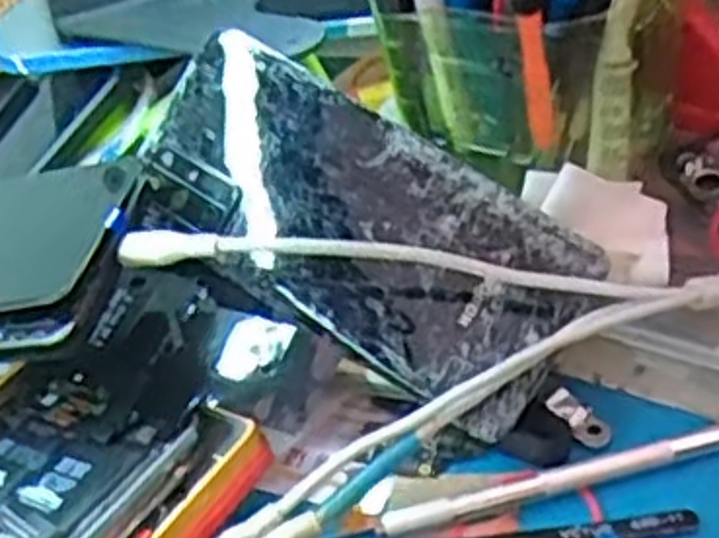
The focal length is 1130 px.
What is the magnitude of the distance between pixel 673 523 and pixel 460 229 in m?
0.109

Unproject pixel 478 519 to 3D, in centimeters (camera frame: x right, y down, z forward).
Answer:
(3.4, 7.2, 32.2)

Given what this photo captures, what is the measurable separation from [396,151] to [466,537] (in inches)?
4.82

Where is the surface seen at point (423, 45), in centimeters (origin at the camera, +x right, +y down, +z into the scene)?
(2.0, -7.0, 35.9)

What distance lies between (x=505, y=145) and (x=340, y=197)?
57mm

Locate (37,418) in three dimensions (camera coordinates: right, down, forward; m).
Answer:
(-0.101, 0.047, 0.364)

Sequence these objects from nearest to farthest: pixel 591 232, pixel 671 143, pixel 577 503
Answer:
pixel 577 503, pixel 591 232, pixel 671 143

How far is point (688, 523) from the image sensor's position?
312 mm

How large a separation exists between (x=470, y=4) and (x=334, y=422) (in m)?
0.137

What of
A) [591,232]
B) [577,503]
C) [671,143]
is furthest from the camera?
[671,143]

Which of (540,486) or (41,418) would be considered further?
(41,418)

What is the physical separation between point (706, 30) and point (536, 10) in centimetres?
9.8

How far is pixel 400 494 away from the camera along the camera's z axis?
13.33 inches

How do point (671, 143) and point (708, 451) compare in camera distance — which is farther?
point (671, 143)

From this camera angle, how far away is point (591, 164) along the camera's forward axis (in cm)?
36.6

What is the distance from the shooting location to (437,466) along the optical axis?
0.343 m

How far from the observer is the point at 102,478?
334 mm

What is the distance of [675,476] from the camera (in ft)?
1.063

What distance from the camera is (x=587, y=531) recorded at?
12.22 inches

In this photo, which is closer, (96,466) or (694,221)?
(96,466)

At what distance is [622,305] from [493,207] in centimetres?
5.4

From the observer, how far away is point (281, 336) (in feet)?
1.159

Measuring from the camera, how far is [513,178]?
375mm
